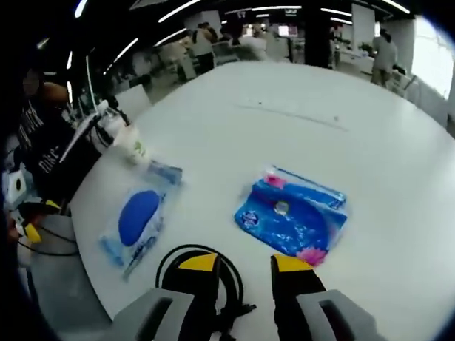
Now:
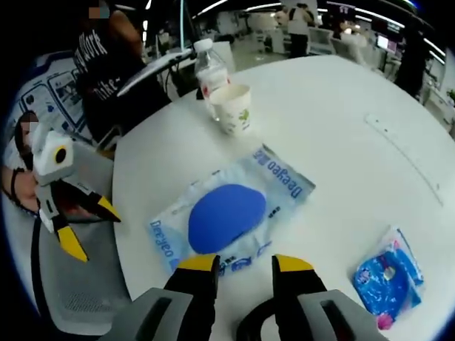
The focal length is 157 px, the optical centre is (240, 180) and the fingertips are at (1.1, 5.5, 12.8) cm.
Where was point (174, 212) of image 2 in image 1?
[111, 226]
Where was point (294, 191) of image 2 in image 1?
[171, 179]
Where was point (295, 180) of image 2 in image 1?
[169, 172]
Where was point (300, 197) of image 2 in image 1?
[177, 182]
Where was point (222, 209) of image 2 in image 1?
[134, 210]
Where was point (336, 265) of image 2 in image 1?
[220, 217]
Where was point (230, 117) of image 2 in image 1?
[128, 151]
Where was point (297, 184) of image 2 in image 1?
[171, 174]
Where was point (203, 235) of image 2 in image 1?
[127, 233]
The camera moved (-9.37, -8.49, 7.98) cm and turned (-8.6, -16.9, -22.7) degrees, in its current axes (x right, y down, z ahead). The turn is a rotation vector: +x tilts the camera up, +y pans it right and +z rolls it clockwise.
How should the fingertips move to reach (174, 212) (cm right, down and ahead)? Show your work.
Same point in image 1: (111, 226)
Lens distortion: too large to triangulate
Depth by eye ≈ 21.1 cm
Right of the camera ≈ -9.6 cm
Down from the camera ≈ 4.7 cm
From the fingertips = (right, down, depth) − fingertips = (-9.6, 4.7, 21.1) − (1.1, 5.5, 12.8) = (-10.7, -0.8, 8.3) cm
Is that point where the fingertips would close? no
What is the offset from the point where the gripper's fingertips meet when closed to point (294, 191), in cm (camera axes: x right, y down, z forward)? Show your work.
Same point in image 1: (171, 179)
Lens distortion: too large to triangulate
Depth by eye ≈ 18.8 cm
Right of the camera ≈ 6.7 cm
Down from the camera ≈ 1.4 cm
From the fingertips = (right, down, depth) − fingertips = (6.7, 1.4, 18.8) − (1.1, 5.5, 12.8) = (5.6, -4.1, 6.0) cm
Is that point where the fingertips would close? no
